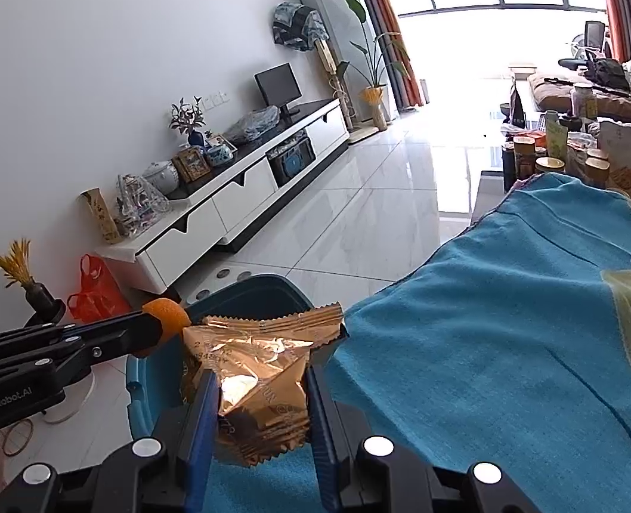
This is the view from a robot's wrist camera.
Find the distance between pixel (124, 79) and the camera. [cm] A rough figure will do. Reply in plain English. In this image, the depth of pixel (124, 79) is roughly 160 cm.
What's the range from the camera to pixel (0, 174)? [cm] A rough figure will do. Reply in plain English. Pixel (0, 174) sits 113 cm from the camera.
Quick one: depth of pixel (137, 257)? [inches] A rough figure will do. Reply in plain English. From the viewpoint of this photo, pixel (137, 257) is 57 in away.
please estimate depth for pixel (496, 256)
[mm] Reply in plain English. The depth of pixel (496, 256) is 249 mm.
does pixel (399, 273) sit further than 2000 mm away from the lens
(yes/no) No.
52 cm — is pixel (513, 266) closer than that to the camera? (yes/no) Yes.
